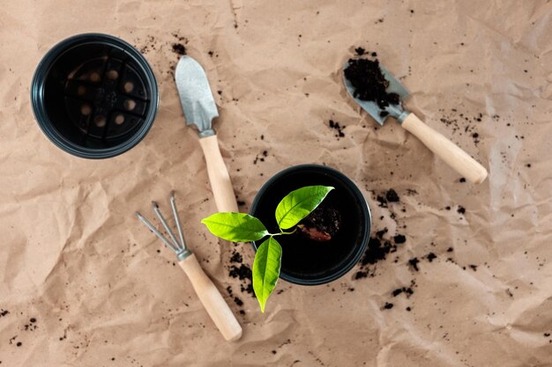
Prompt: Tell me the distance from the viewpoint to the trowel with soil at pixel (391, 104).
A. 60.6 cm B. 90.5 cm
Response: B

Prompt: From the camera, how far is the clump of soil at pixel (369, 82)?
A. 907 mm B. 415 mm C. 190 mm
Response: A

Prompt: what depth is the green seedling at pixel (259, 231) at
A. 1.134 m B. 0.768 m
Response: B

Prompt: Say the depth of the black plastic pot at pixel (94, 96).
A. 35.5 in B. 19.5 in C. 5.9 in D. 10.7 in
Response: A

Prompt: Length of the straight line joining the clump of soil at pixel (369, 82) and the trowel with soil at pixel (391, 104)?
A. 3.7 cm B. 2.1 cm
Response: A

